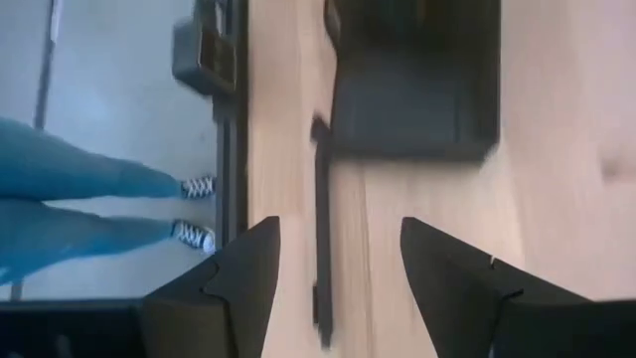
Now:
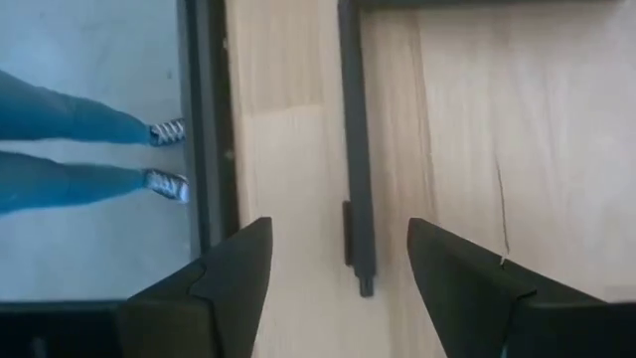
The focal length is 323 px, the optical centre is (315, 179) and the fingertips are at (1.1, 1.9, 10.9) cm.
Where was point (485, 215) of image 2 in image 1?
[402, 300]
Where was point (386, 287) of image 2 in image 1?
[339, 344]
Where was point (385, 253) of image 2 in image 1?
[339, 320]
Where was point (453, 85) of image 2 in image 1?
[384, 213]
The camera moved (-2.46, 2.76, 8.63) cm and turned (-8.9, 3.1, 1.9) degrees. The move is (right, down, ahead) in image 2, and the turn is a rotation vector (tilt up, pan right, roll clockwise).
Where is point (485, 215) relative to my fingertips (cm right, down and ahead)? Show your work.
Same point in image 1: (402, 300)
Lens distortion: small
Without the rotation = (402, 300) rotated by (8.9, -3.1, -1.9) degrees = (383, 242)
Disparity in x = 383 - 485 = -102 px
Pixels from centre = 383 - 315 = 68 px
Depth = (focal length * move right - pixels from centre * move ahead) / disparity = (323 * (-2.46) - 68 * 8.63) / (-102) = (-794.58 - 586.84) / (-102) = -1381.42 / (-102) = 13.5 cm
Right of the camera = (x - centre x) * depth / focal length = (485 - 315) * 13.5 / 323 = 7.1 cm
Down from the camera = (y - centre y) * depth / focal length = (215 - 179) * 13.5 / 323 = 1.5 cm
From the fingertips = (right, down, depth) - fingertips = (7.1, 1.5, 13.5) - (1.1, 1.9, 10.9) = (6.0, -0.4, 2.6) cm
Between the fingers? no
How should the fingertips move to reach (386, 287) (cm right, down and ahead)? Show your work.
Same point in image 1: (339, 344)
Lens distortion: small
Without the rotation = (339, 344) rotated by (8.9, -3.1, -1.9) degrees = (325, 284)
Disparity in x = 325 - 386 = -61 px
Pixels from centre = 325 - 315 = 10 px
Depth = (focal length * move right - pixels from centre * move ahead) / disparity = (323 * (-2.46) - 10 * 8.63) / (-61) = (-794.58 - 86.3) / (-61) = -880.88 / (-61) = 14.4 cm
Right of the camera = (x - centre x) * depth / focal length = (386 - 315) * 14.4 / 323 = 3.2 cm
Down from the camera = (y - centre y) * depth / focal length = (287 - 179) * 14.4 / 323 = 4.8 cm
From the fingertips = (right, down, depth) - fingertips = (3.2, 4.8, 14.4) - (1.1, 1.9, 10.9) = (2.1, 2.9, 3.5) cm
Between the fingers? no
